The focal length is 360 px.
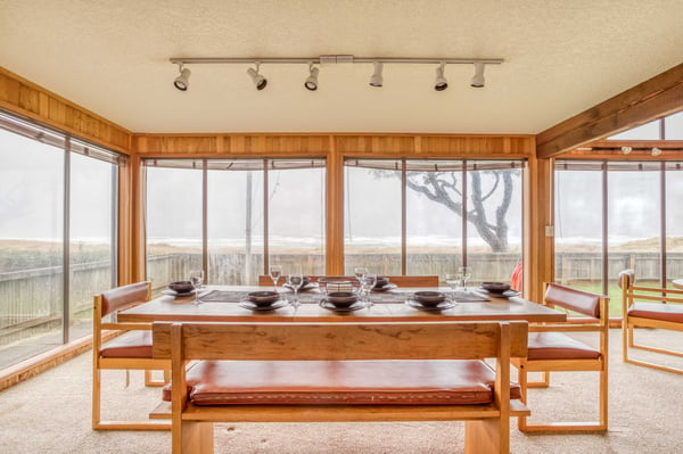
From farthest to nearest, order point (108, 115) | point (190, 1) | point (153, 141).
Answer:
point (153, 141)
point (108, 115)
point (190, 1)

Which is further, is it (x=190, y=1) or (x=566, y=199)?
(x=566, y=199)

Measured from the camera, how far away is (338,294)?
6.81 ft

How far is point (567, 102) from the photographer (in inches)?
122

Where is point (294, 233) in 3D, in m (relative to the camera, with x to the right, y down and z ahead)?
(-0.56, 0.08, 4.23)

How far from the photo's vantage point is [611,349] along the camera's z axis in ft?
11.4

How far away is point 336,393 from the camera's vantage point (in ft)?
4.37

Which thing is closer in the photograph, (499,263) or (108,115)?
(108,115)

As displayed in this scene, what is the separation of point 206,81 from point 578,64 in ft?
8.56

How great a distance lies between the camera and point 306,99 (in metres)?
3.07

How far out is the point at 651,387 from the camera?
266cm

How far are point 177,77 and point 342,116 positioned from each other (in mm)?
1568

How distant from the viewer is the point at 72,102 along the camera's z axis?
3174 millimetres

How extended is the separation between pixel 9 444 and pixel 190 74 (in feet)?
7.98

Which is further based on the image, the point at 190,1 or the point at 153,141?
the point at 153,141

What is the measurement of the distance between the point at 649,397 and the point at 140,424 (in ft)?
10.9

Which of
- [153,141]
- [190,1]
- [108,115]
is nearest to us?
[190,1]

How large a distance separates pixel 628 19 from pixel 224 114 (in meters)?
3.08

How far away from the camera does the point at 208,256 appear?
4.23 meters

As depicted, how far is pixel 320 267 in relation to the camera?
419 cm

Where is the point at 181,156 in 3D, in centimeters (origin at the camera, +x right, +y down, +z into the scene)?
(-185, -82, 414)

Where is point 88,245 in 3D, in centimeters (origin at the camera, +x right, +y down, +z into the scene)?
(-255, 18, 361)

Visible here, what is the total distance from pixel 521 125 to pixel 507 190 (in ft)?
2.70
